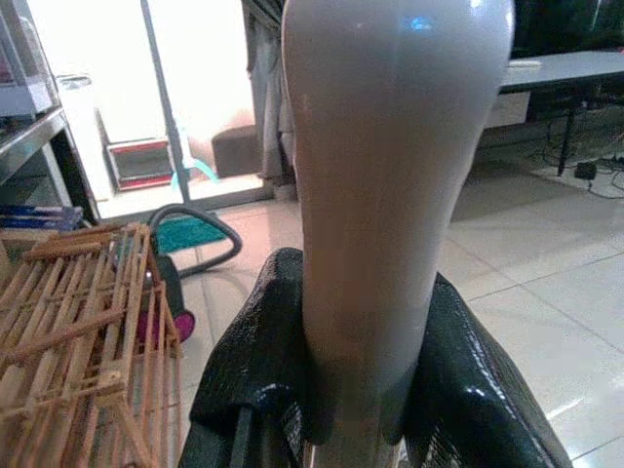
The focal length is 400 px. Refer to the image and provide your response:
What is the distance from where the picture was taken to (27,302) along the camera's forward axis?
0.74 metres

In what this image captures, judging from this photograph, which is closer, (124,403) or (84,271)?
(124,403)

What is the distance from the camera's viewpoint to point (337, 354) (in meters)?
0.06

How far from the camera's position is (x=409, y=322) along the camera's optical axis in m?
0.06

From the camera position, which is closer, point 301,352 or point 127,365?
point 301,352

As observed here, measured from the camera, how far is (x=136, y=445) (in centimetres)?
62.3

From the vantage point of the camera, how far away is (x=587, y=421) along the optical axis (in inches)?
34.87

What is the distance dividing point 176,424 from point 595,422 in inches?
37.30

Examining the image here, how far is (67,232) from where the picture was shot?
3.100 ft

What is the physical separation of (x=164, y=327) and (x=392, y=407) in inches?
42.23

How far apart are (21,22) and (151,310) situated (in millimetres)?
984

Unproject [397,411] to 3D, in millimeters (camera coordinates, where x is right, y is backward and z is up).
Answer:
(14, -70, -31)

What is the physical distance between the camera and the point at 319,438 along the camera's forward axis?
2.87 inches

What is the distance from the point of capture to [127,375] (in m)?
0.56

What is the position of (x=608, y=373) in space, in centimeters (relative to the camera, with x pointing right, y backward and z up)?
(73.0, -99.2, -34.6)

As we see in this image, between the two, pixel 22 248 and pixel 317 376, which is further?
pixel 22 248

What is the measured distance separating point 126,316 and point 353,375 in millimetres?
726

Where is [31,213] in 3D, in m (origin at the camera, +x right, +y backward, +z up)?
(-0.754, -1.062, 0.057)

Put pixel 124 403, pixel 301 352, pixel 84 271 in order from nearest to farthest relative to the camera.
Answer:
pixel 301 352 → pixel 124 403 → pixel 84 271

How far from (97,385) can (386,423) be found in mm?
578

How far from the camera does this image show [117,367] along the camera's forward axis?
22.26 inches

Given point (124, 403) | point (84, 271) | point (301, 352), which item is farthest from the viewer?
point (84, 271)
